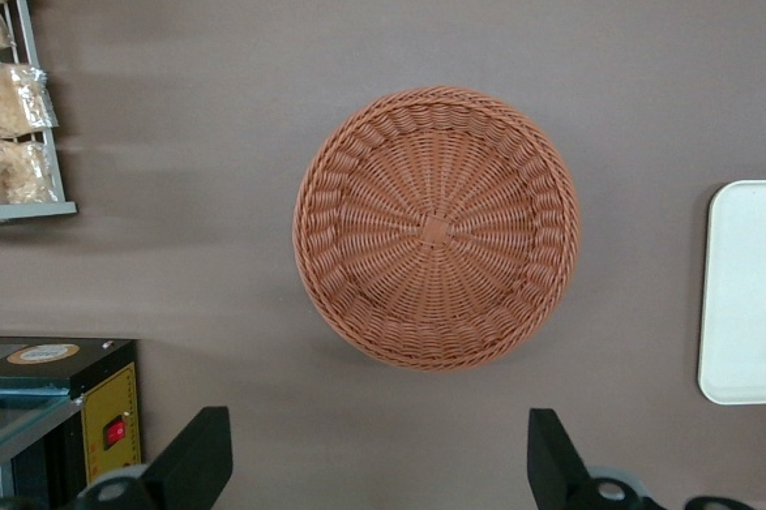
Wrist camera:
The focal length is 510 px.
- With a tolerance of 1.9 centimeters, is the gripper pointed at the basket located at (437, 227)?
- No
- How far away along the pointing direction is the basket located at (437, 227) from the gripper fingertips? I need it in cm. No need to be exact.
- Estimated 40 centimeters.
